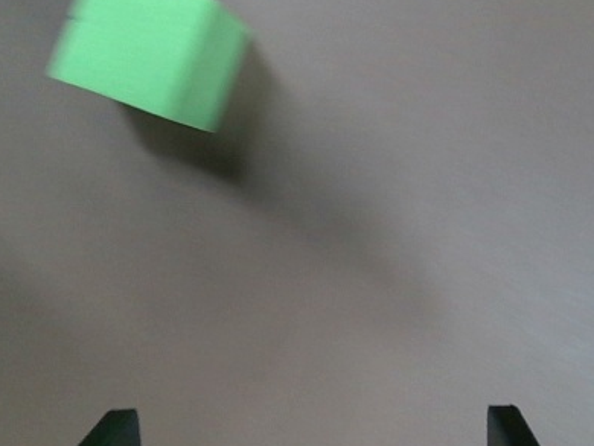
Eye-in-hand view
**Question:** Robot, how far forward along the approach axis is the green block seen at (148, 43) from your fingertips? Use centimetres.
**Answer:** It's 12.1 cm.

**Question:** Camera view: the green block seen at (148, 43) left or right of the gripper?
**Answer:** Left for the green block seen at (148, 43).

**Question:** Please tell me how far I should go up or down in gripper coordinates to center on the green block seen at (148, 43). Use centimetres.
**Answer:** Go 11.9 cm up.

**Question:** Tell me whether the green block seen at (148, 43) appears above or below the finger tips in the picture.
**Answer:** The green block seen at (148, 43) appears above the finger tips in the picture.

